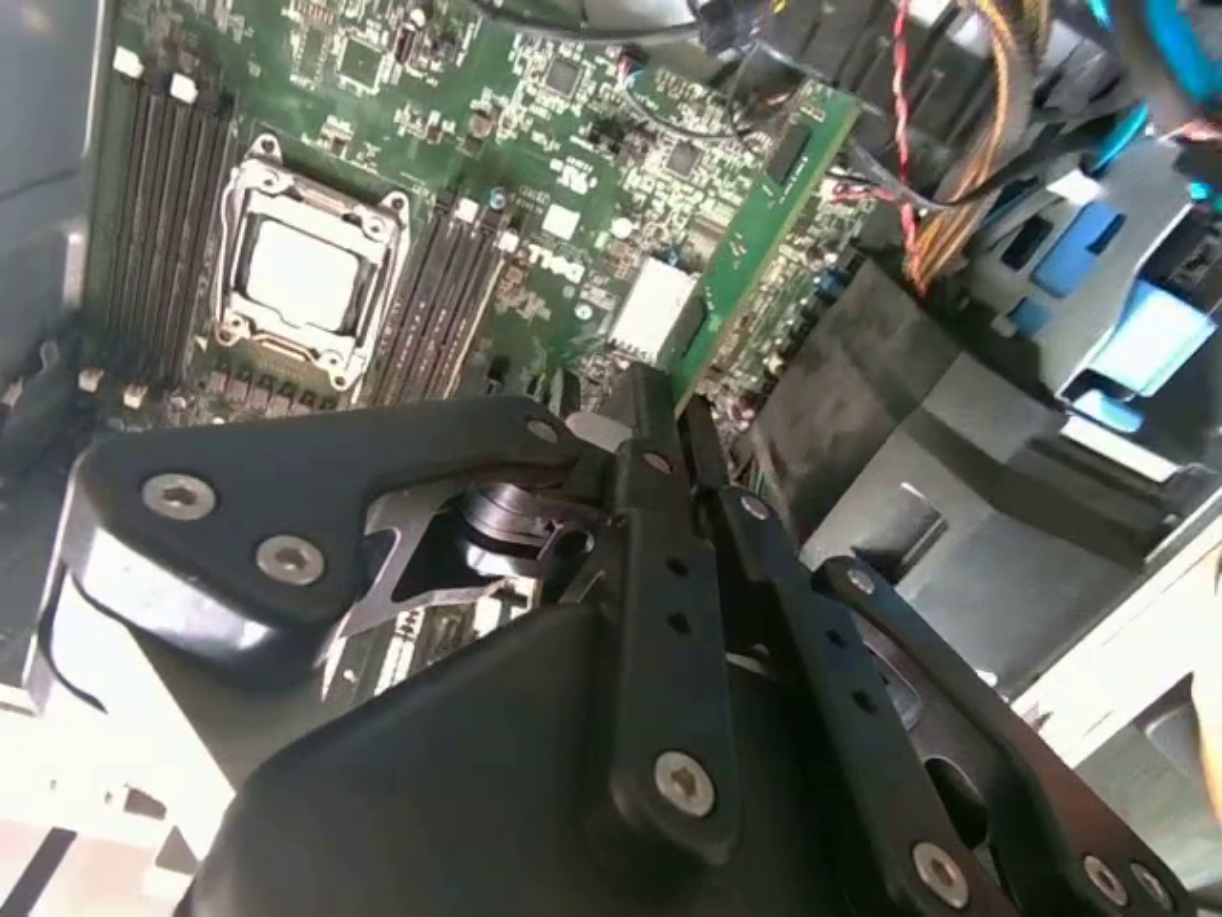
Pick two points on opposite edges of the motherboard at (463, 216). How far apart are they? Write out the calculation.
True size ≈ 33.3 cm
Endpoints: (94, 213), (857, 220)
Size in the image = √((857 - 94)² + (220 - 213)²) = 763 px
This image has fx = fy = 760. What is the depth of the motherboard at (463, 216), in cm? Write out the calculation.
Depth = focal length · true size / size in the image = 760 · 33.3 / 763 = 33.2 cm
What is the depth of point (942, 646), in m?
0.113
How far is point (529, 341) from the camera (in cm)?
36.0
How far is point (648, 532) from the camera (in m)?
0.099
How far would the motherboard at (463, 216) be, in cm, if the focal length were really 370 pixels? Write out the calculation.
Depth = focal length · true size / size in the image = 370 · 33.3 / 763 = 16.1 cm
